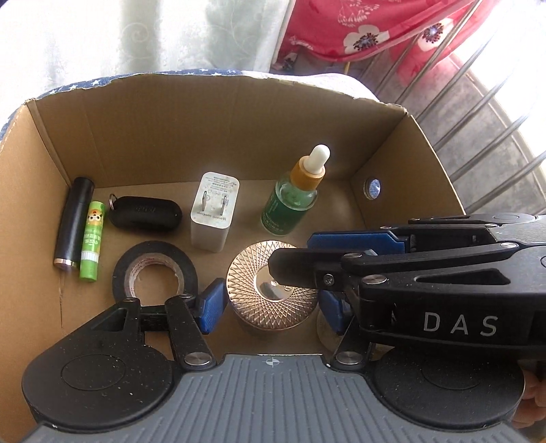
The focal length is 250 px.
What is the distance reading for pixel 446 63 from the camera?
0.712m

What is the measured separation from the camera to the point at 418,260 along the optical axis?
0.067m

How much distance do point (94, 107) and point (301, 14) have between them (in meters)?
1.200

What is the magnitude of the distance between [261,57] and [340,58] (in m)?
0.382

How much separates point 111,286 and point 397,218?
250 mm

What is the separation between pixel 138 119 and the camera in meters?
0.151

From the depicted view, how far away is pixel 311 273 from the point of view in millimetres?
104

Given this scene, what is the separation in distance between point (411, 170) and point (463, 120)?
35.52 inches

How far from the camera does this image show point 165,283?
0.578ft

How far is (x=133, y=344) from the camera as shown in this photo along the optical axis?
0.061 metres

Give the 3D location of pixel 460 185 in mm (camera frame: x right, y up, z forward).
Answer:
(745, 156, 815)

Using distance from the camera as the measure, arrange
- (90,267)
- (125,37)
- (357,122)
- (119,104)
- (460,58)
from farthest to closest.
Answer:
(460,58) > (125,37) > (357,122) > (90,267) > (119,104)

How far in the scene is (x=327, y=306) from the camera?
0.114 meters

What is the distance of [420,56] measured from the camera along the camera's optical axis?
80.9 centimetres

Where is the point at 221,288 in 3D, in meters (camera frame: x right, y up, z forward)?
(-0.026, -0.032, 0.124)

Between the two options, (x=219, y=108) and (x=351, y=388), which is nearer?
(x=351, y=388)

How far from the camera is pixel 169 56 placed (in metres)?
0.663

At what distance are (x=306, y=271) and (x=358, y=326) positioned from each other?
0.114 feet

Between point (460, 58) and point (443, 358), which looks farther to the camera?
point (460, 58)

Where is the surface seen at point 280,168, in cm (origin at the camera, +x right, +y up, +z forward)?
(0.6, 5.4, 24.1)

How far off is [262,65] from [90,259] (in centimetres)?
104.0

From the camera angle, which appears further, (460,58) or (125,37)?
(460,58)

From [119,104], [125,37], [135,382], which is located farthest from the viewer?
[125,37]
